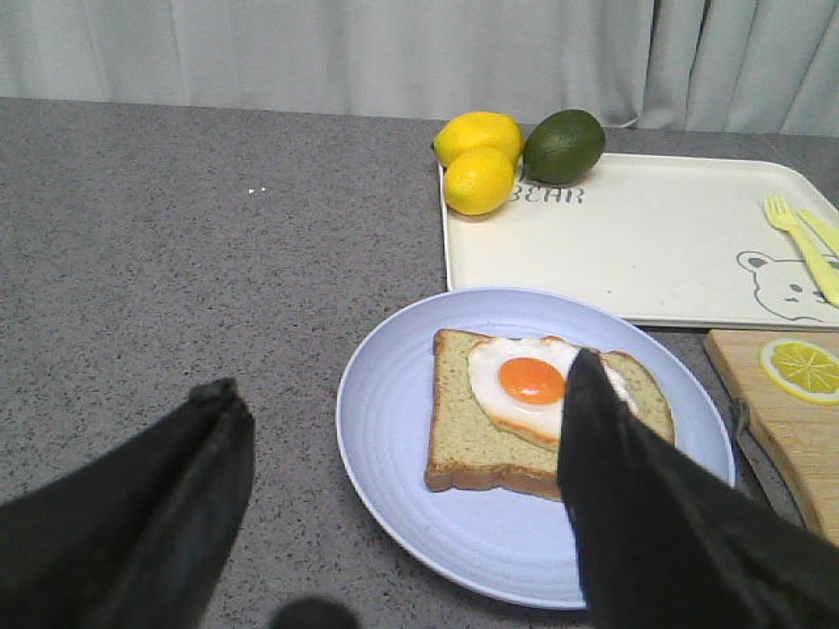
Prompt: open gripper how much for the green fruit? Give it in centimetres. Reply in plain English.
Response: A gripper closing on the green fruit needs an opening of about 8.0 cm.

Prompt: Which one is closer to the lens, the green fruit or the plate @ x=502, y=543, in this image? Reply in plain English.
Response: Between the green fruit and the plate @ x=502, y=543, the one more in the foreground is the plate.

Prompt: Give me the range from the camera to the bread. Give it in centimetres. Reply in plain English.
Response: Along the camera's viewing axis, the bread is 35.5 cm out.

